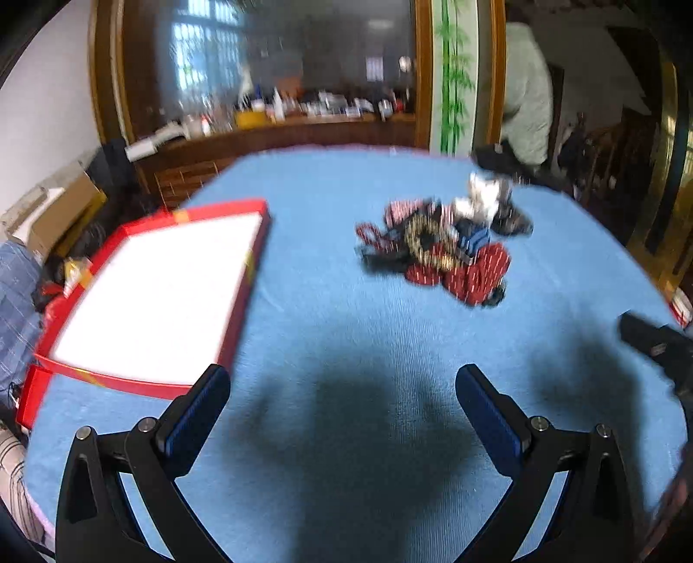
The point at (373, 184): less than 70 centimetres from camera?
A) Yes
B) No
Answer:
A
From where this photo was taken, how far away is the point at (540, 297)?
A) 11.0 centimetres
B) 22.6 centimetres
C) 15.8 centimetres
Answer:
B
What's the z-distance of the point at (220, 295) from the camera?
A) 23.2 centimetres
B) 13.2 centimetres
Answer:
A
How far is the point at (372, 430) from me, looking through this camera?
A) 47.3 centimetres
B) 26.4 centimetres
C) 14.8 centimetres
Answer:
C
What distance separates the point at (154, 189) from the camera?
A) 94.6 centimetres
B) 976.0 centimetres
C) 448.4 centimetres
D) 206.0 centimetres
Answer:
A
